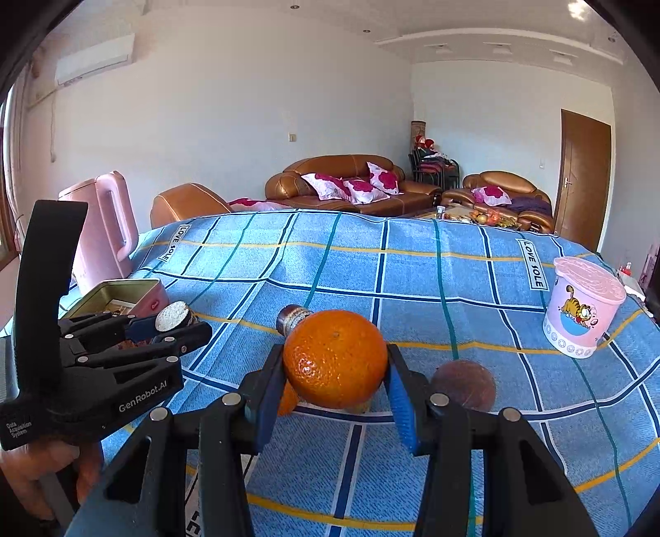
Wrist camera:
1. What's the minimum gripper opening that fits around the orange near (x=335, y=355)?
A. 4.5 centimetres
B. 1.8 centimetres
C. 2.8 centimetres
A
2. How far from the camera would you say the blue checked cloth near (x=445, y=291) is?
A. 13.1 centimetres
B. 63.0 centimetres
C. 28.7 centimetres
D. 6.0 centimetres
C
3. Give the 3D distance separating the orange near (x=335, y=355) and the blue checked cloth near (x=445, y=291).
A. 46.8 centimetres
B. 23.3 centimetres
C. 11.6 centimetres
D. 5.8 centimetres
B
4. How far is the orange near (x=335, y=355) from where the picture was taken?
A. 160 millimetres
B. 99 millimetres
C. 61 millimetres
B
